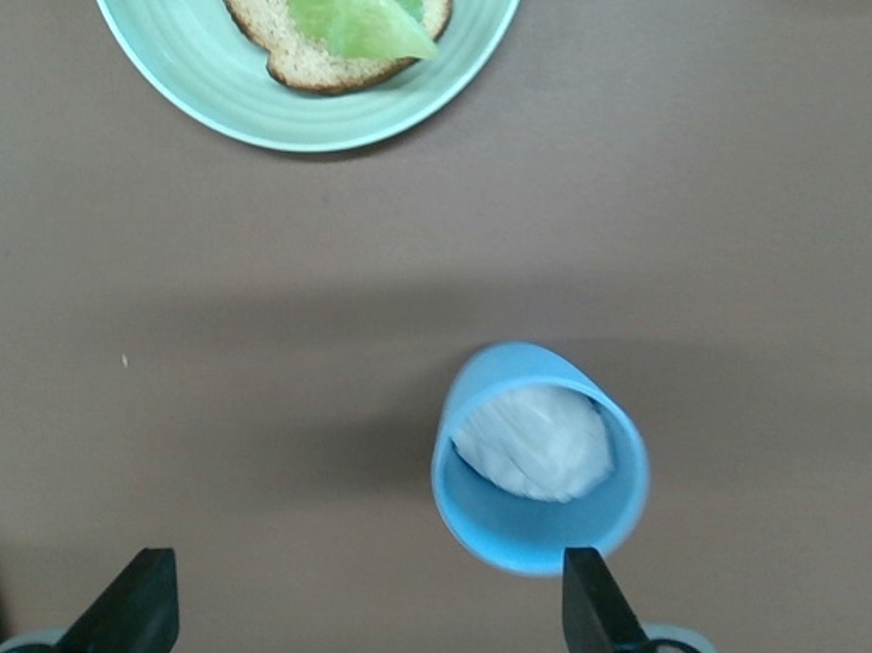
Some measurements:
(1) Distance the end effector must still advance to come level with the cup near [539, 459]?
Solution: 122 millimeters from the fingertips.
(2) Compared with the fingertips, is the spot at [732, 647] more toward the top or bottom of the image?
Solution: The spot at [732, 647] is nearer the bottom of the image than the fingertips.
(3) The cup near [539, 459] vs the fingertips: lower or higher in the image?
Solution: In the image, the cup near [539, 459] appears higher than the fingertips.
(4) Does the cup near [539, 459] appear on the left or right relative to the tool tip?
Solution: My answer: right.
